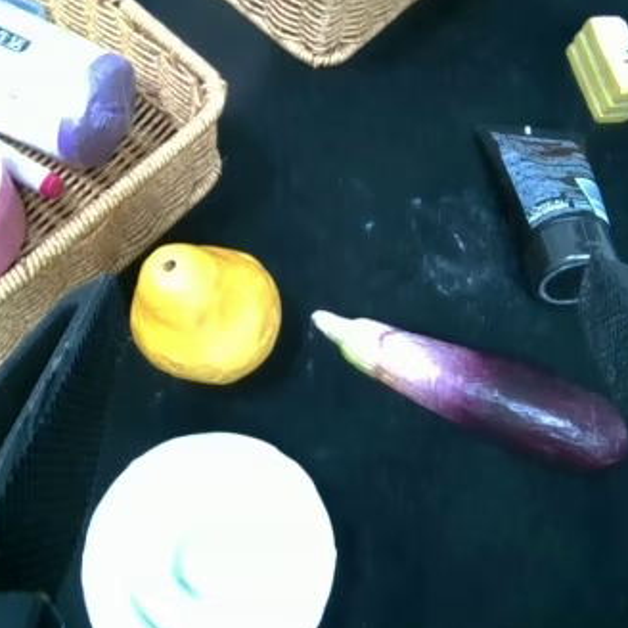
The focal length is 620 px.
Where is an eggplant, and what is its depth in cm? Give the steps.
Position in the image: (502, 397)
Edges: (315, 314), (626, 454)
Size in pixels = √((626 - 315)² + (454 - 314)²) = 341 px
Physical size ≈ 17.1 cm
Distance from the camera = focal length × physical size / size in pixels = 620 × 17.1 / 341 = 31.1 cm
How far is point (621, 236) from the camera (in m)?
0.394
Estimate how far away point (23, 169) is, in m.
0.325
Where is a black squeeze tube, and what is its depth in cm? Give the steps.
Position in the image: (554, 200)
Edges: (510, 221), (599, 191)
Size in pixels = √((599 - 510)² + (221 - 191)²) = 94 px
Physical size ≈ 5.3 cm
Distance from the camera = focal length × physical size / size in pixels = 620 × 5.3 / 94 = 35.0 cm
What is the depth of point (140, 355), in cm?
32.4
